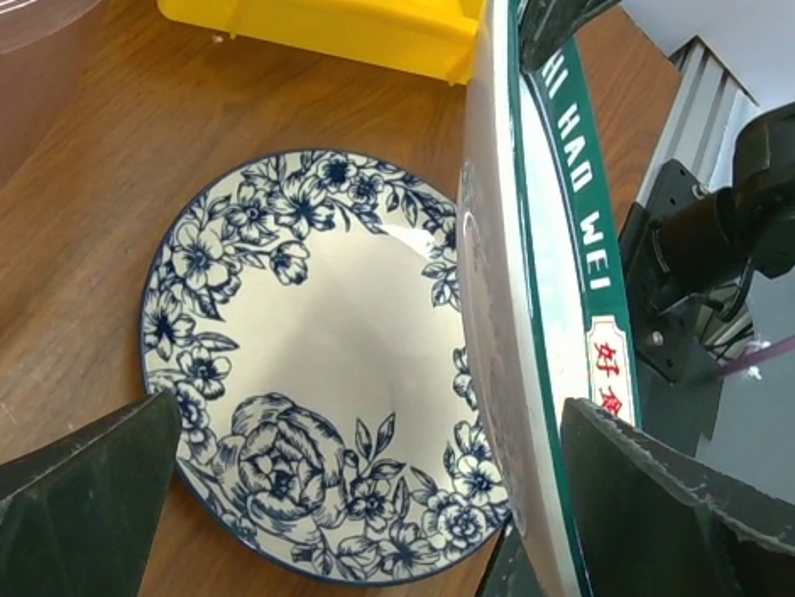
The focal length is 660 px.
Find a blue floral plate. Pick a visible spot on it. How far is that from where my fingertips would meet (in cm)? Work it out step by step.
Where the fingertips would meet: pixel (367, 412), depth ~ 14.8 cm
Blue floral plate: pixel (303, 332), depth ~ 31.9 cm
Forward = object depth - fingertip depth = 31.9 - 14.8 = 17.1 cm
Right of the fingertips ~ -4.0 cm
Down from the fingertips ~ -1.0 cm
Total distance = sqrt(forward**2 + right**2 + down**2) = sqrt(17.1**2 + (-4.0)**2 + (-1.0)**2) = 17.6 cm
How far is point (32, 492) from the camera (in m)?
0.089
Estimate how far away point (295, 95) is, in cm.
37.9
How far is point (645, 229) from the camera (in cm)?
49.8
